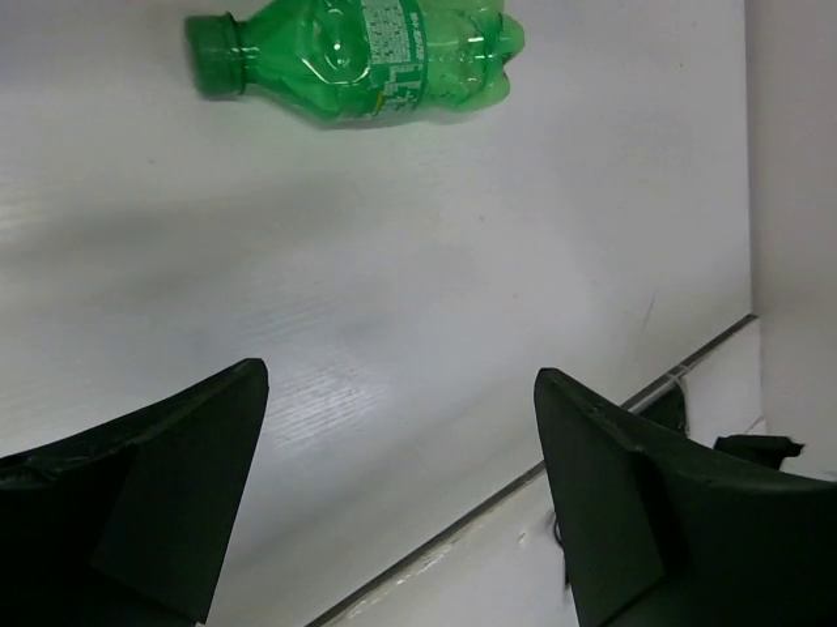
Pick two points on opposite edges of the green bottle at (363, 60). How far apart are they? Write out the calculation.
Physical size ≈ 15.3 cm
Edge pixels: (192, 60), (508, 60)
Size in pixels = 508 - 192 = 316 px
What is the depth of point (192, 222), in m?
0.23
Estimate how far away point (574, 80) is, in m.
0.38
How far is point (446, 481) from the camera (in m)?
0.34
